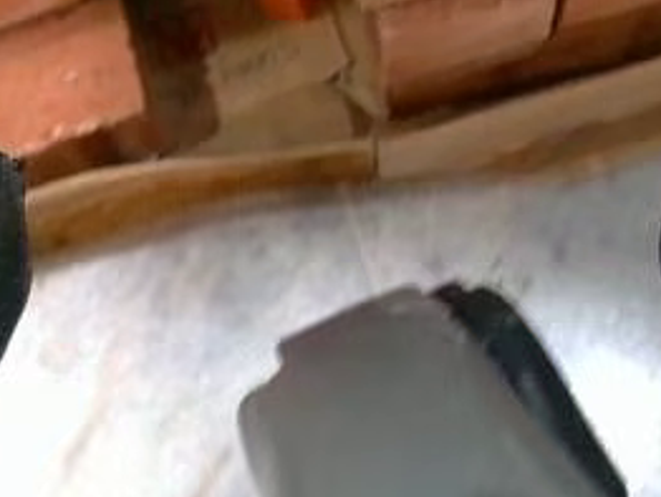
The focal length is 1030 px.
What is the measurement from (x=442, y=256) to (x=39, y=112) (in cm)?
24.2

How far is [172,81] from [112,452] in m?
0.222

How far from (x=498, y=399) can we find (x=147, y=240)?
0.416m

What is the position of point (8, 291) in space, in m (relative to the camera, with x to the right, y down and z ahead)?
(-0.031, 0.004, 0.100)

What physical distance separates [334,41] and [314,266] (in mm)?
142

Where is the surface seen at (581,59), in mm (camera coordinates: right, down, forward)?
(139, -105, 568)

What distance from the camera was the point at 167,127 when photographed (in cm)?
60.8

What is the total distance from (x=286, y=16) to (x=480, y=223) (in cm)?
17.9

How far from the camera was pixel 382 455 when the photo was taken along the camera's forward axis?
0.688 feet

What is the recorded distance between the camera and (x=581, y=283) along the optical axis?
57.4 centimetres

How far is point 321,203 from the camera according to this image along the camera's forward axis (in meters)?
0.604

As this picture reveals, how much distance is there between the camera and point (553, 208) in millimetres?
590

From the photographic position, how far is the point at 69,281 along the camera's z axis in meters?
0.605

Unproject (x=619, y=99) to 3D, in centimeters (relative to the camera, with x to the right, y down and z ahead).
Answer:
(15.5, -8.0, 55.5)

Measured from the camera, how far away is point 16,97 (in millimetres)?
573

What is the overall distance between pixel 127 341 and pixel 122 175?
10.7 centimetres

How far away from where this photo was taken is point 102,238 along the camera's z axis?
0.610 meters

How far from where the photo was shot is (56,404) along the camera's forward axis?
0.582 m
